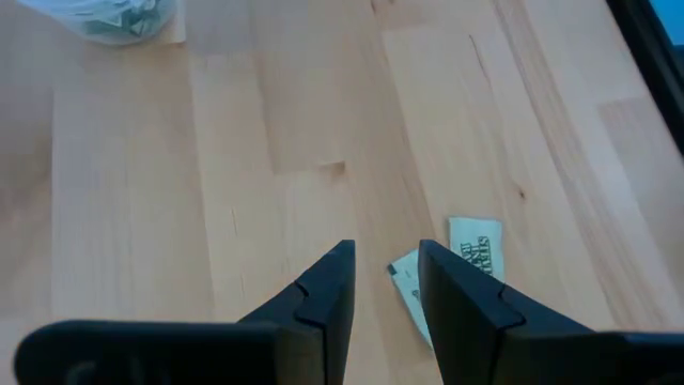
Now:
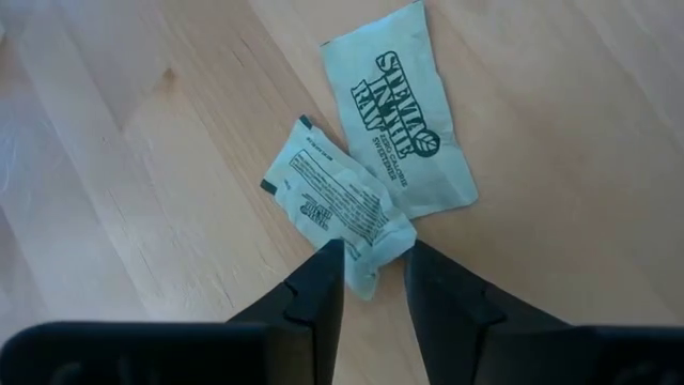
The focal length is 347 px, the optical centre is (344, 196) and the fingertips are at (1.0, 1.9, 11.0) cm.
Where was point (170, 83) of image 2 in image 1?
[339, 174]
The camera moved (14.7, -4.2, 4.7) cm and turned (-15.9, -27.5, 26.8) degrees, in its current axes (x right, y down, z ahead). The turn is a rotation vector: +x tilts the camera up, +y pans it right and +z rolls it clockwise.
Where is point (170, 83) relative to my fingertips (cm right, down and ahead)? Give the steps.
In image 1: (339, 174)
Lens distortion: small
Corrected for the turn = (339, 174) rotated by (15.9, 27.5, -26.8) degrees = (480, 29)
Parallax in x = 480 - 170 = 310 px
Pixels from centre = 480 - 344 = 136 px
Depth = (focal length * move right - pixels from centre * move ahead) / parallax = (347 * 14.7 - 136 * 4.7) / 310 = (5100.9 - 639.2) / 310 = 4461.7 / 310 = 14.4 cm
Right of the camera = (x - centre x) * depth / focal length = (170 - 344) * 14.4 / 347 = -7.2 cm
Down from the camera = (y - centre y) * depth / focal length = (83 - 196) * 14.4 / 347 = -4.7 cm
From the fingertips = (right, down, depth) - fingertips = (-7.2, -4.7, 14.4) - (1.0, 1.9, 11.0) = (-8.2, -6.6, 3.4) cm
If I closed now, would that point be between the fingertips? no
